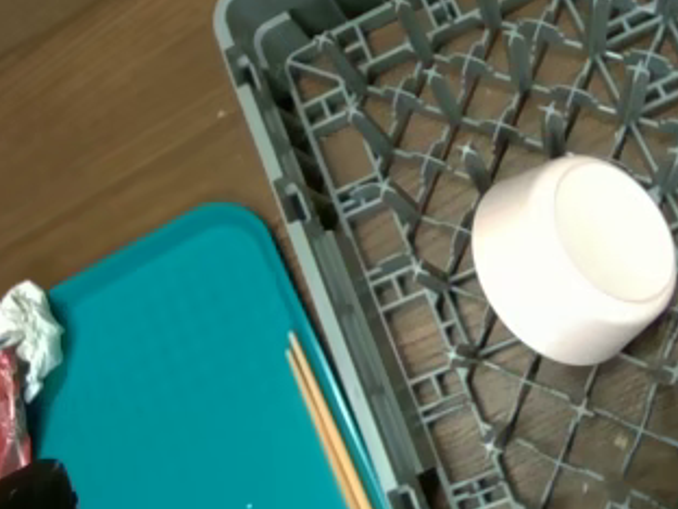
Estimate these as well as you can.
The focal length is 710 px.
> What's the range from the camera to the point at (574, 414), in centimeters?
43.7 centimeters
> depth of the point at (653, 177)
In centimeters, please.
43.8 centimeters
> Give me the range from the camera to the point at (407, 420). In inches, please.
17.1 inches
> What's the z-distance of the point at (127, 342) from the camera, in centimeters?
56.2 centimeters
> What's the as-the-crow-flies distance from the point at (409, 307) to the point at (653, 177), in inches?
7.2 inches
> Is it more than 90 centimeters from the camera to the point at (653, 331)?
nope
